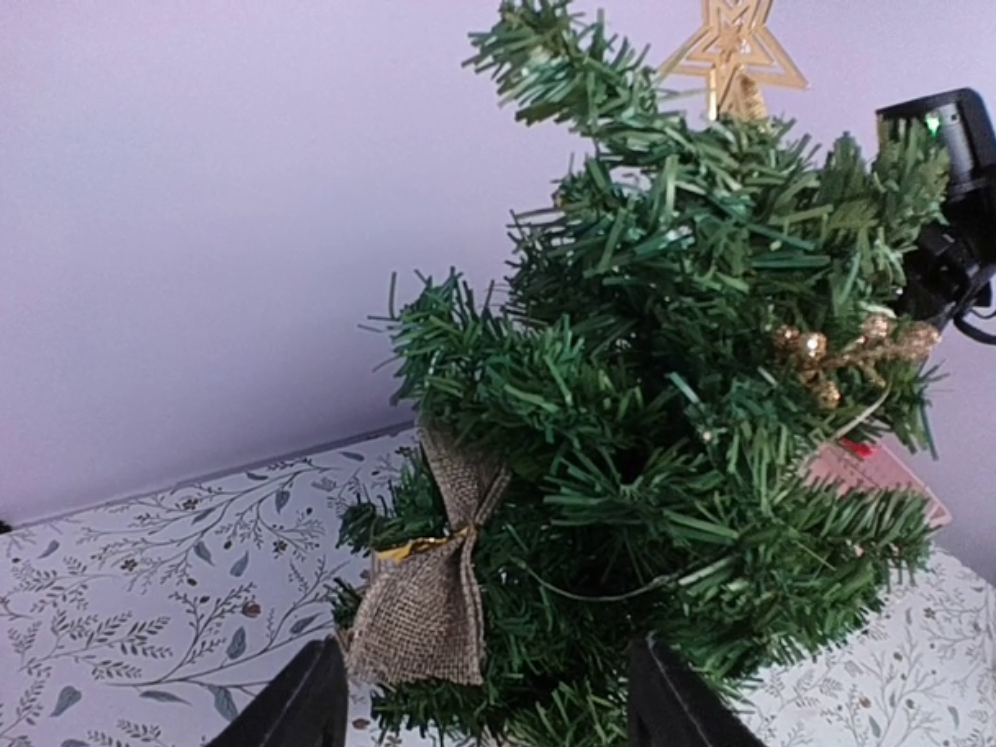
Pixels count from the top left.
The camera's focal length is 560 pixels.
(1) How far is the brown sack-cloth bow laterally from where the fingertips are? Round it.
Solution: Left: 2 cm.
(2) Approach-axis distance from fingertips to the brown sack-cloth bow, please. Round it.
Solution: 5 cm.
